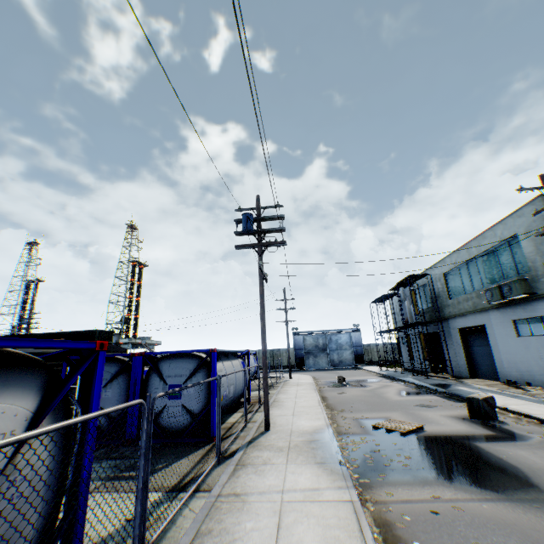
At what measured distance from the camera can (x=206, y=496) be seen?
5555 mm

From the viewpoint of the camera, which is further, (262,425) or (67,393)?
(262,425)

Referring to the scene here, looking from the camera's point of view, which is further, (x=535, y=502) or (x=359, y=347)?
(x=359, y=347)

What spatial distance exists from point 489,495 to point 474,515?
3.24 feet

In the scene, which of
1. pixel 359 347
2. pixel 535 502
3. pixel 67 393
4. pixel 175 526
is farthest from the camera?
pixel 359 347

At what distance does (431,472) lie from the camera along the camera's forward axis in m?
6.55

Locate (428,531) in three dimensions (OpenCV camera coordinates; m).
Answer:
(2.58, 4.27, 4.47)

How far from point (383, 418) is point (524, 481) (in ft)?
20.0

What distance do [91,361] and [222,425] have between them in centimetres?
908

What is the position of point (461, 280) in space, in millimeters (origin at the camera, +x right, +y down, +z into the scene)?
(15235, 648, 21812)

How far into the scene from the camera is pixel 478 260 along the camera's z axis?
19.8 m

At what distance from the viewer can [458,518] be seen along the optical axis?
4758 millimetres

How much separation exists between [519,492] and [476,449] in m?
2.59

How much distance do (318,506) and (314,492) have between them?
510 mm

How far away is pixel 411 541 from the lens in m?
4.26

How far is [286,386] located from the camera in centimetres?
2297

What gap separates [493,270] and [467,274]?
2.70m

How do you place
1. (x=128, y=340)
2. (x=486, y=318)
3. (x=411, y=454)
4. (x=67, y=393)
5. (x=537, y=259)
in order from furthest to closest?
(x=128, y=340) > (x=486, y=318) > (x=537, y=259) > (x=411, y=454) > (x=67, y=393)

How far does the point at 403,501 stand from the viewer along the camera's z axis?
5363mm

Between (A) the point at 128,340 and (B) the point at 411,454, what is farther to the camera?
(A) the point at 128,340

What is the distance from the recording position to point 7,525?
8.12ft

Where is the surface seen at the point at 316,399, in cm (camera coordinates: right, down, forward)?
(260, 746, 1585)

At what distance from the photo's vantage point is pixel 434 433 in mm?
9344
